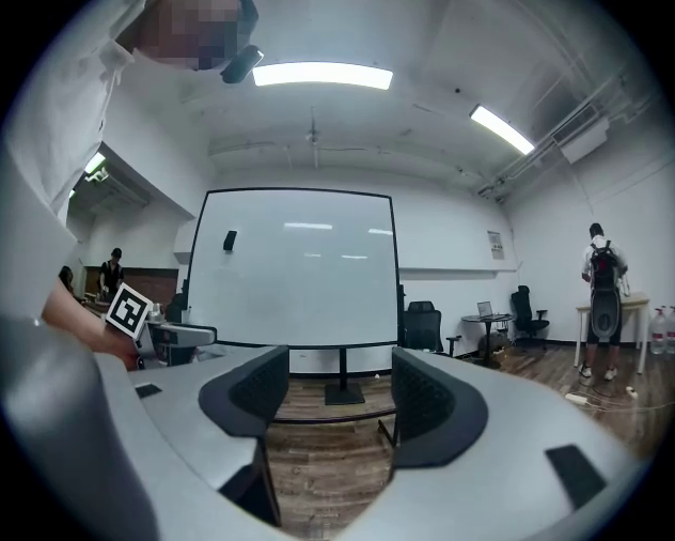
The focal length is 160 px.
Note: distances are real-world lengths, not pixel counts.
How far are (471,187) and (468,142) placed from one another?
1.115 m

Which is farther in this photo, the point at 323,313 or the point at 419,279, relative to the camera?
the point at 419,279

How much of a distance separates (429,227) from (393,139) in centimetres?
153.7

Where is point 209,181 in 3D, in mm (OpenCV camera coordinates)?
(-2166, -1506, 2100)

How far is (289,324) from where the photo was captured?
2.609 feet

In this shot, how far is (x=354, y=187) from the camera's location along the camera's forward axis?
7.926 feet

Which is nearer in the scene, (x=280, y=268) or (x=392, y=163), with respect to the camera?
(x=280, y=268)

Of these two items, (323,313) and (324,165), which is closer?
(323,313)

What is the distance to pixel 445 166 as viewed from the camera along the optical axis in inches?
85.05

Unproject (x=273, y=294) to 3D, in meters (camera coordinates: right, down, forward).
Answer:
(-0.334, 0.127, 0.812)

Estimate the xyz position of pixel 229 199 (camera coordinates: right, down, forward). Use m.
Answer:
(-0.694, -0.453, 0.869)

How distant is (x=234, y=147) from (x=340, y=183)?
1.826 m

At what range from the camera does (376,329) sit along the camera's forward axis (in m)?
0.846

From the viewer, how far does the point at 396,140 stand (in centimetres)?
204.4

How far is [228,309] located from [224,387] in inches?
36.03

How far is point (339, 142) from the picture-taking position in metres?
1.978

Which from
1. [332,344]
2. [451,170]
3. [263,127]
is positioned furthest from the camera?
[451,170]

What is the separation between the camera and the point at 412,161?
7.510ft

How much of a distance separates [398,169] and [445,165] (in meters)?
0.830

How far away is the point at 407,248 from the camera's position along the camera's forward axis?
2309 mm

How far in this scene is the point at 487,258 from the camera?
95.83 inches

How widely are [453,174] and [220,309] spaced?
12.582 feet

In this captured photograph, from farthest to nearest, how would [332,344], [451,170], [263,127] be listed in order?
[451,170] → [263,127] → [332,344]
